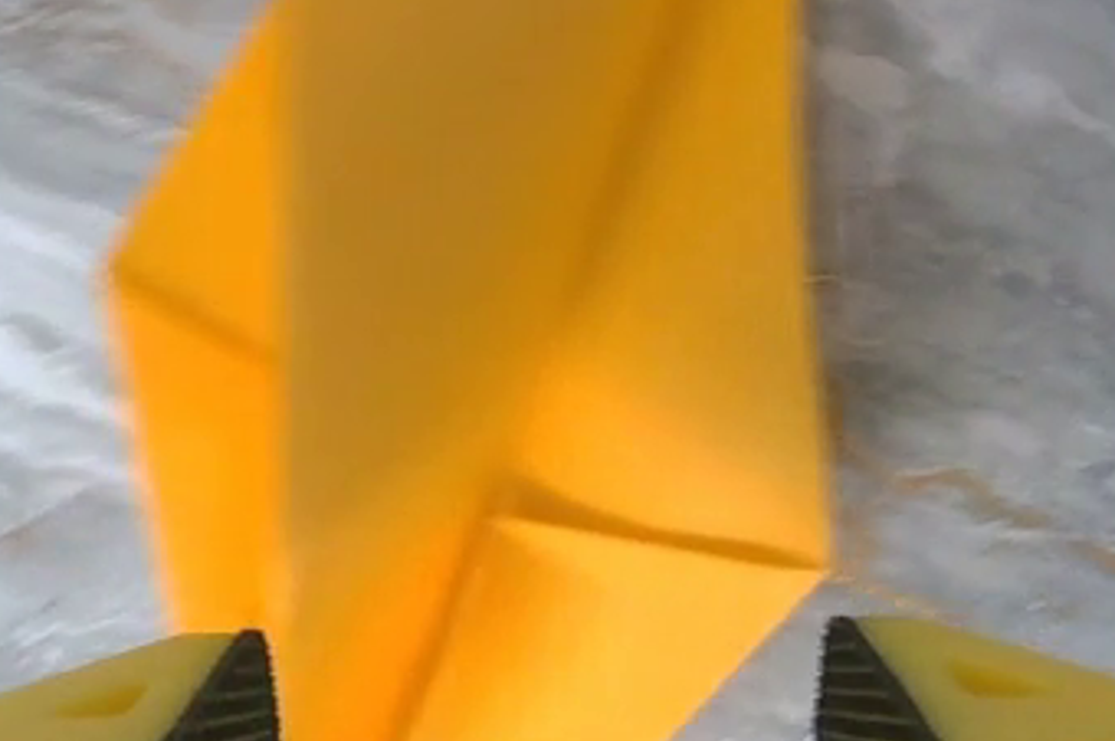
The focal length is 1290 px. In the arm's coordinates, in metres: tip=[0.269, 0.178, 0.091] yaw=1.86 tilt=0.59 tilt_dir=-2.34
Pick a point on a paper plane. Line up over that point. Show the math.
Paper plane: at (529, 231)
Spot straight below the gripper: (719, 518)
Offset right in the image ~ -0.020 m
Offset up in the image ~ 0.036 m
Image right, in the arm's axes = (cos(yaw), sin(yaw)) = (cos(1.86), sin(1.86)) = (-0.285, 0.958)
Image up, in the arm's axes = (-sin(yaw), cos(yaw)) = (-0.958, -0.285)
Move = offset right * image right + offset up * image up = -0.020 * (-0.285, 0.958) + 0.036 * (-0.958, -0.285) = (-0.029, -0.029) m
Target = tip + move = (0.269, 0.178) + (-0.029, -0.029) = (0.240, 0.149) m
Length of the move = sqrt((-0.029)**2 + (-0.029)**2) = 0.041 m
Already lined up (within 0.02 m)? 0.041 >= 0.02, so no
